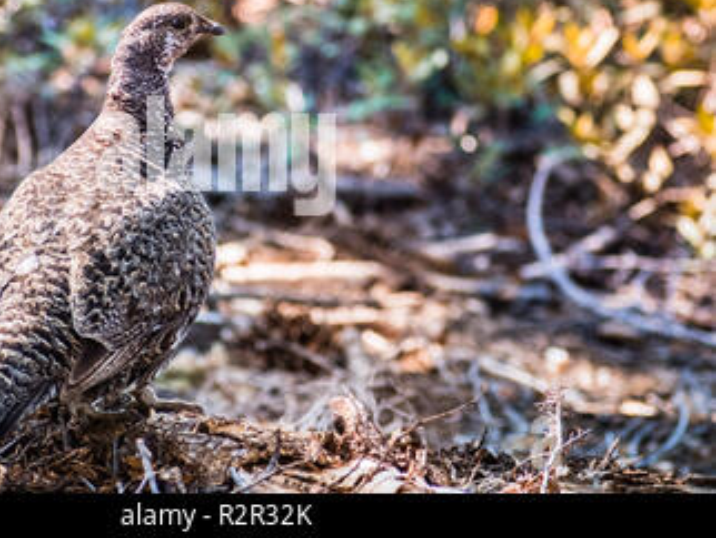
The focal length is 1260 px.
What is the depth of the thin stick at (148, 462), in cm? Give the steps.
Opposite edges: (144, 439), (148, 489)
Actual size ~ 15.9 cm
Size in pixels = sqrt((148 - 144)**2 + (489 - 439)**2) = 50 px
Depth = focal length * actual size / size in pixels = 1260 * 15.9 / 50 = 400.7 cm
